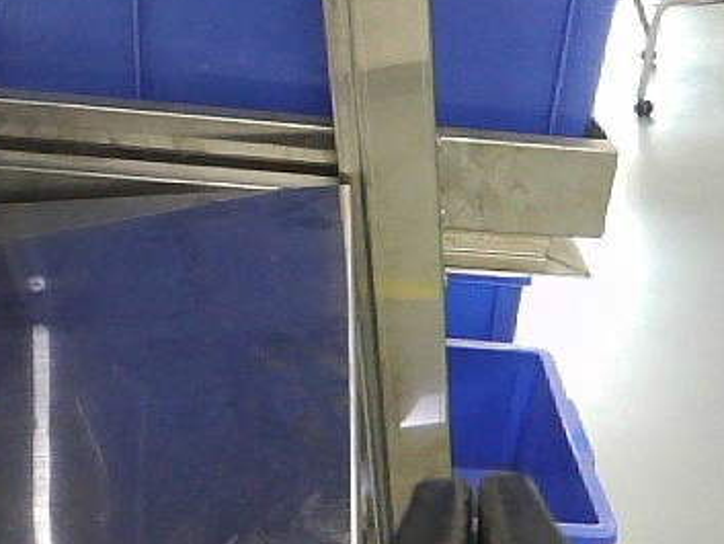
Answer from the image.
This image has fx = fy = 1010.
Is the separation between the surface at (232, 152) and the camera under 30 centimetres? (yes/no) No
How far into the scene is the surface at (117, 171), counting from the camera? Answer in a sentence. By my estimate, the surface at (117, 171) is 67.2 centimetres from the camera.
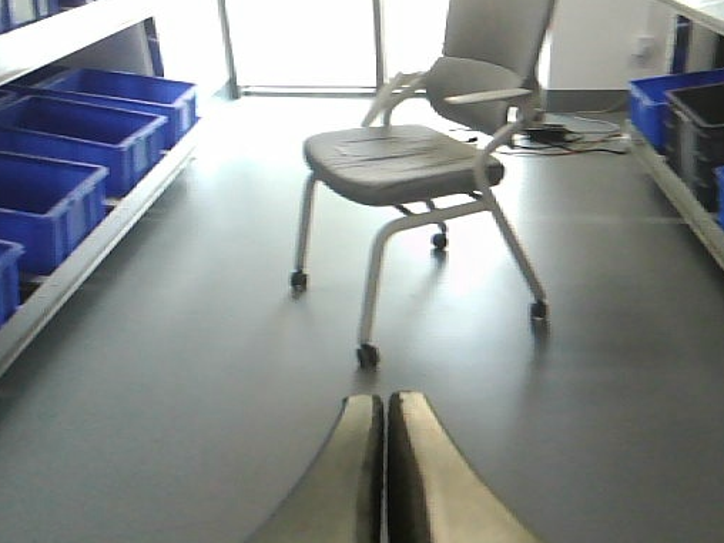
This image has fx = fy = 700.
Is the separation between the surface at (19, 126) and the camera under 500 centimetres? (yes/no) Yes
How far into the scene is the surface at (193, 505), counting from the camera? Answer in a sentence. By my estimate, the surface at (193, 505) is 136.2 centimetres from the camera.
